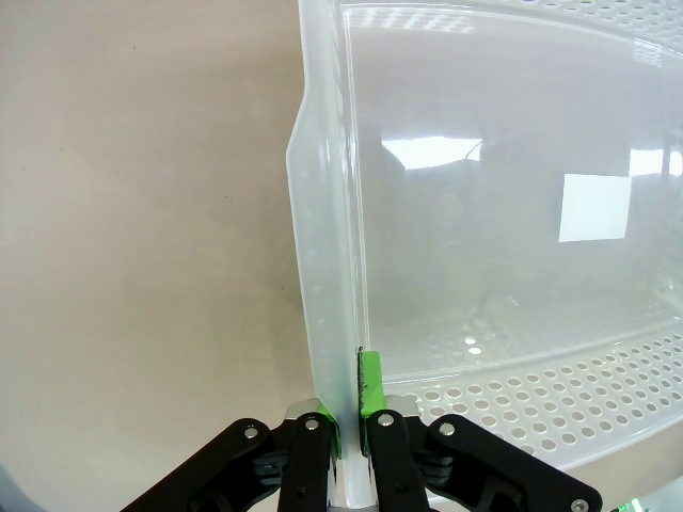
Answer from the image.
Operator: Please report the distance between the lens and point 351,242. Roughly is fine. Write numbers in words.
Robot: Seventeen centimetres.
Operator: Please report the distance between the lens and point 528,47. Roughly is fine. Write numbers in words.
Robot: Fifteen centimetres.
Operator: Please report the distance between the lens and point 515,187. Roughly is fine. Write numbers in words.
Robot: Eighteen centimetres.
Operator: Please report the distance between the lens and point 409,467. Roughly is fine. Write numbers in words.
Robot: Eight centimetres.
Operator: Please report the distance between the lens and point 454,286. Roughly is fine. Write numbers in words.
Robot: Twenty centimetres.
